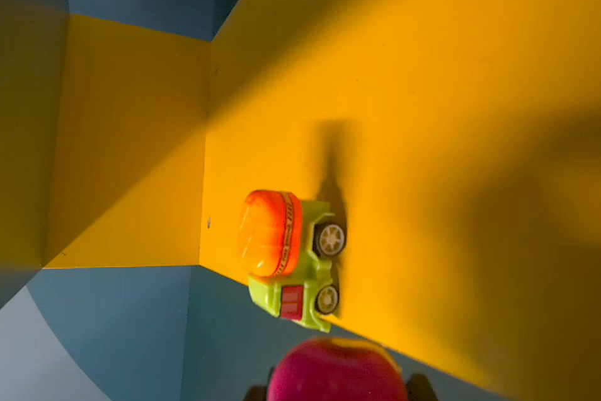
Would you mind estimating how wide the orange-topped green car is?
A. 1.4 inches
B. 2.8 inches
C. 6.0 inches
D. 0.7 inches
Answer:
A
